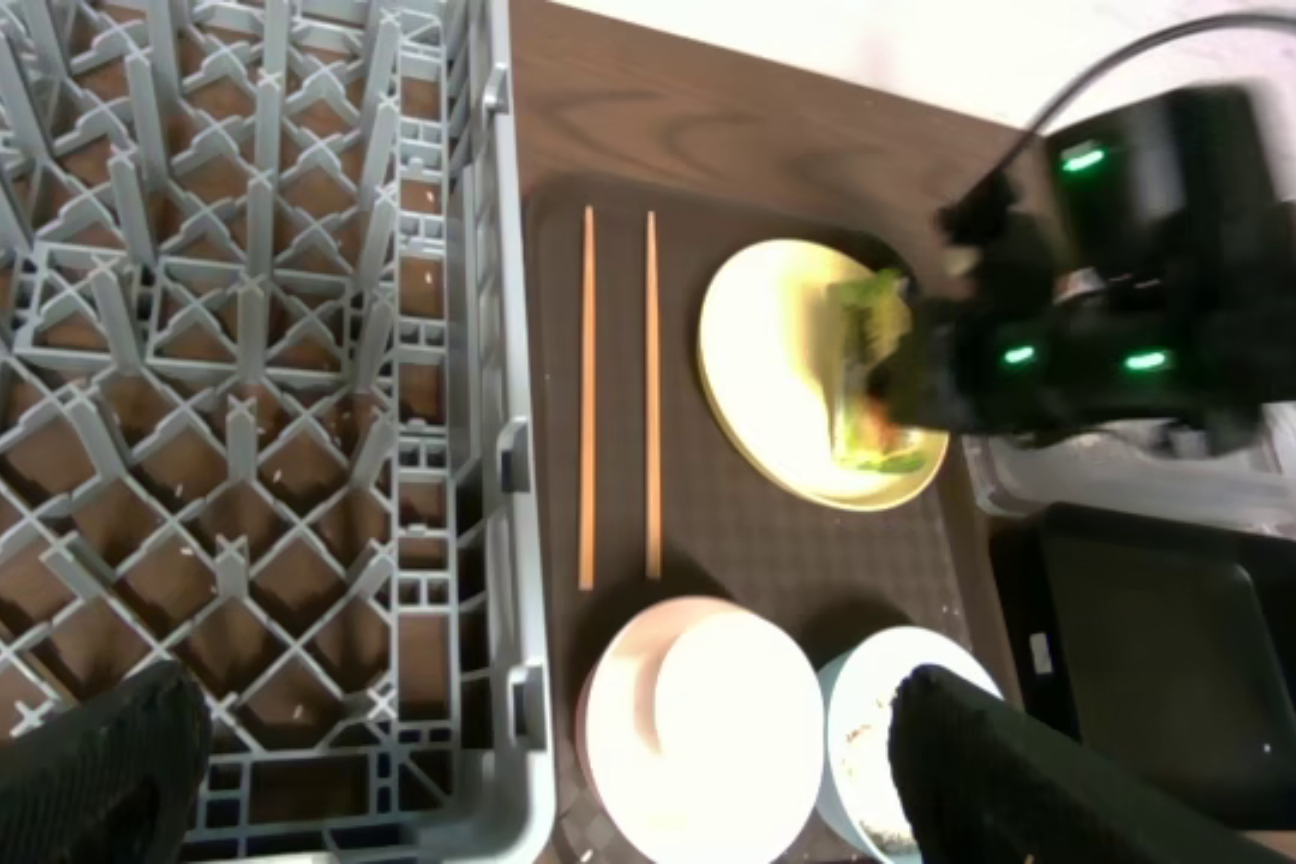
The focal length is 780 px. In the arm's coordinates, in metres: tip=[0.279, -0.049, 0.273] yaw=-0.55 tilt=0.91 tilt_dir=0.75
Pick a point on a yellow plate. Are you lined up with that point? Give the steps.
Yellow plate: at (769, 344)
Going straight down, the gripper lands at: (321, 750)
Gap right in the picture ~ 0.249 m
Gap up in the picture ~ 0.245 m
Picture right, in the arm's axes = (cos(yaw), sin(yaw)) = (cos(-0.55), sin(-0.55)) = (0.853, -0.523)
Picture up, in the arm's axes = (-sin(yaw), cos(yaw)) = (0.523, 0.853)
Move = gap right * picture right + gap up * picture up = 0.249 * (0.853, -0.523) + 0.245 * (0.523, 0.853) = (0.341, 0.079) m
New position = tip + move = (0.279, -0.049) + (0.341, 0.079) = (0.620, 0.030) m
Distance to move = sqrt(0.341**2 + 0.079**2) = 0.350 m
Lined up (within 0.02 m)? 0.350 >= 0.02, so no
